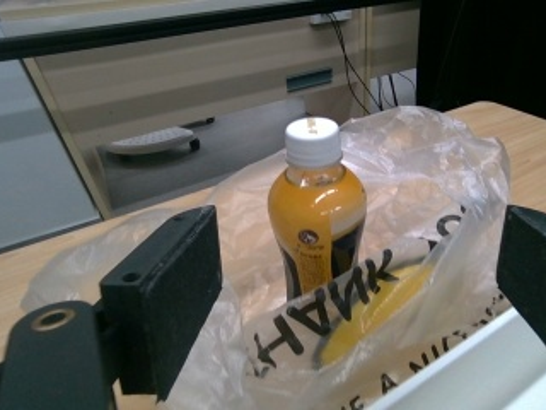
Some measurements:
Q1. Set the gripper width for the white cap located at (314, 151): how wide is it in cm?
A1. 2.9 centimetres

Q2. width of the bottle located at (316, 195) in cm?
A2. 5.5 centimetres

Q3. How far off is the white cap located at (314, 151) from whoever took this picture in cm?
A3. 19.3 centimetres

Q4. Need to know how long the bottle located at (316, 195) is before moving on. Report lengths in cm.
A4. 9.5 centimetres

